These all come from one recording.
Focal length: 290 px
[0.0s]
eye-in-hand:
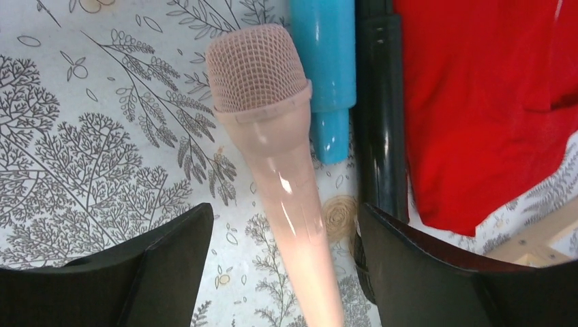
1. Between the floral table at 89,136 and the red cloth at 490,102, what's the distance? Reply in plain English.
Around 246 mm.
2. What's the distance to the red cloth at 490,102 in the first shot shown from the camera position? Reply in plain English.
199 mm or so.
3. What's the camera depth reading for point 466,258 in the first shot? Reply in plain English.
73 mm from the camera.
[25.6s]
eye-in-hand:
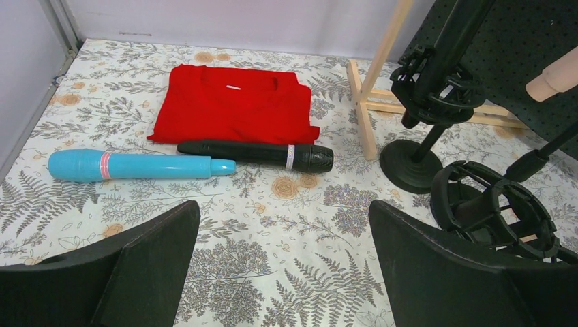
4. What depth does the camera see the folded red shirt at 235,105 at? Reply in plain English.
Roughly 500 mm from the viewpoint.
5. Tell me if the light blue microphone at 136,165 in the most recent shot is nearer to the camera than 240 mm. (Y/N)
N.
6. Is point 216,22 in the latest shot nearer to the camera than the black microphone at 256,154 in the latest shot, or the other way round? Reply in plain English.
The black microphone at 256,154 in the latest shot is the nearer one.
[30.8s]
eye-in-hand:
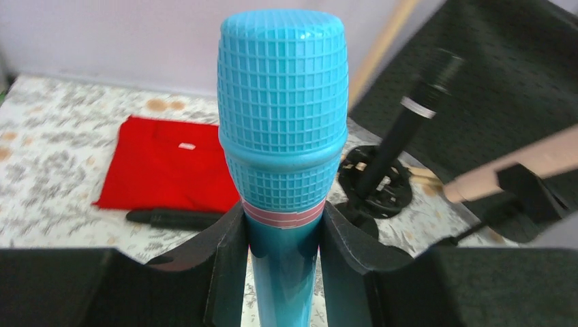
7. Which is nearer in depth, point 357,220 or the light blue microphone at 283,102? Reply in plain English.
the light blue microphone at 283,102
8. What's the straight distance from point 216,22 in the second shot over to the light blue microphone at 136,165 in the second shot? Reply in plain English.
381 mm
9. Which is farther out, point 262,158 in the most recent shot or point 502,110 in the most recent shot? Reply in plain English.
Point 502,110 in the most recent shot is farther.
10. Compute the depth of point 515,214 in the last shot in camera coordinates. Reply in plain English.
342 mm from the camera.
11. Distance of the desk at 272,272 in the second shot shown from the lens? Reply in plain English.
Estimated at 364 mm.
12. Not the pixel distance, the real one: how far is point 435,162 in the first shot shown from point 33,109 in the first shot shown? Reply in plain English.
Around 230 mm, point to point.
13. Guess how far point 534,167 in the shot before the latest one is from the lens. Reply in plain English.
349 mm, roughly.
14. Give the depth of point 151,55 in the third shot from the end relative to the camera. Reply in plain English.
Approximately 141 mm.
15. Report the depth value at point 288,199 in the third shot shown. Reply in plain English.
Its depth is about 100 mm.
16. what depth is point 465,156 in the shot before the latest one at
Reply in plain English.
548 mm from the camera.
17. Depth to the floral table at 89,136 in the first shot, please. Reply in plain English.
Maybe 142 mm.
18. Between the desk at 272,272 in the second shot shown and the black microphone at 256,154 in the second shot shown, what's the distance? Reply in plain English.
Looks like 169 mm.
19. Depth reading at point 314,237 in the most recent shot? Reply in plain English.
That's 123 mm.
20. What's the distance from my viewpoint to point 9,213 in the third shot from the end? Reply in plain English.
About 140 mm from the camera.
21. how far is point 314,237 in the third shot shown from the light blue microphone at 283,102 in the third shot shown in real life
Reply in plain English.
approx 65 mm
